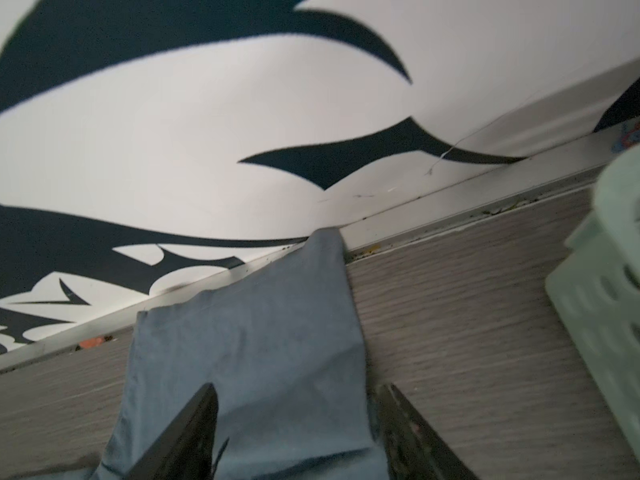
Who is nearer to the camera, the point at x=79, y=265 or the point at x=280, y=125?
point at x=280, y=125
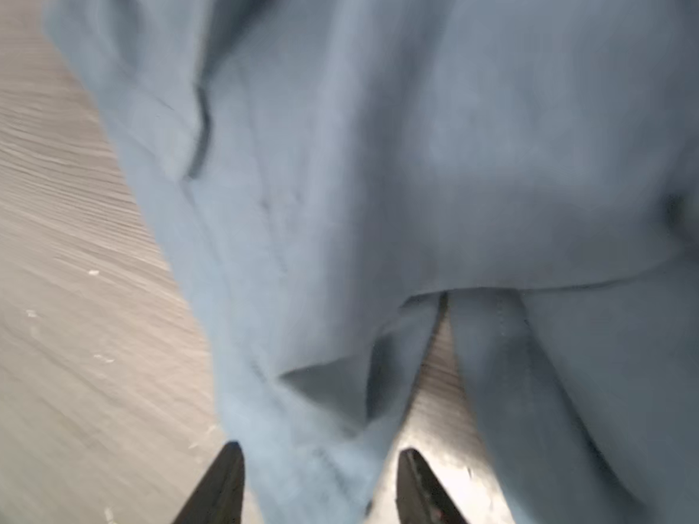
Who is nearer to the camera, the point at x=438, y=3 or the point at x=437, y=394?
point at x=438, y=3
